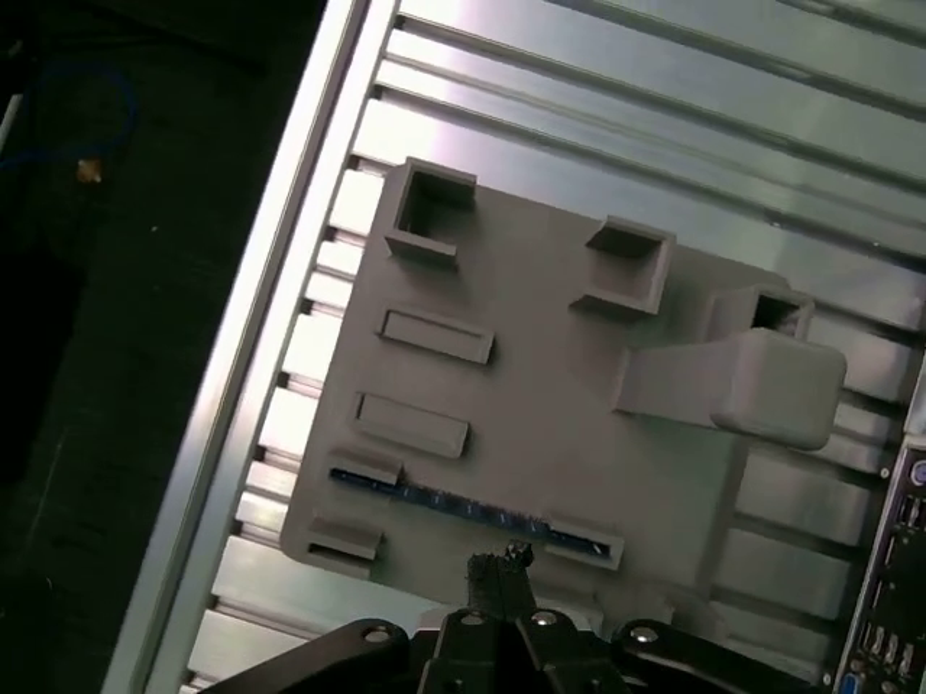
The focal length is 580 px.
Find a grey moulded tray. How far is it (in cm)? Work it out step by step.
Position in the image: (554, 376)
Edges: (335, 353), (729, 467)
Size in the image = √((729 − 335)² + (467 − 353)²) = 410 px
Actual size ≈ 20.9 cm
Depth = focal length × actual size ÷ size in the image = 580 × 20.9 ÷ 410 = 29.6 cm
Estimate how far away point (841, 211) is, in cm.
30.4
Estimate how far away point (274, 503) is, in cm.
29.2
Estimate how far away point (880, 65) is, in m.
0.306
